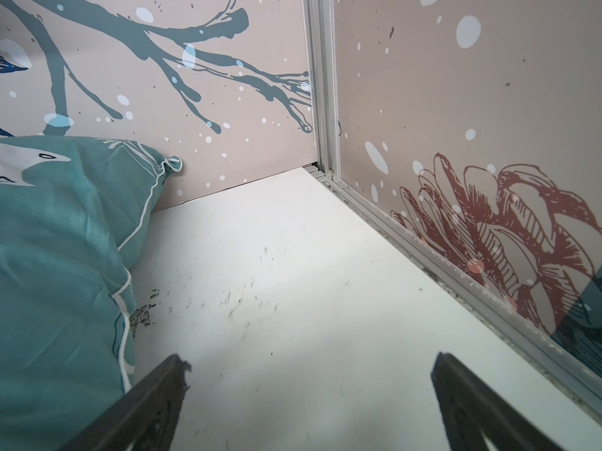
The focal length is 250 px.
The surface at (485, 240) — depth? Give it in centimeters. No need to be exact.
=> around 28 cm
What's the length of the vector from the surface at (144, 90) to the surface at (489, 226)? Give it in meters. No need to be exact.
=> around 0.51 m
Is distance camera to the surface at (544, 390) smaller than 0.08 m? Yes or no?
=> no
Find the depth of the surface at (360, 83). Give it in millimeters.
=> around 398 mm
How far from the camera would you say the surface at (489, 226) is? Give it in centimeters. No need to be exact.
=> around 27 cm
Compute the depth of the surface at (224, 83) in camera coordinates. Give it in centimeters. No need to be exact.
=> around 44 cm
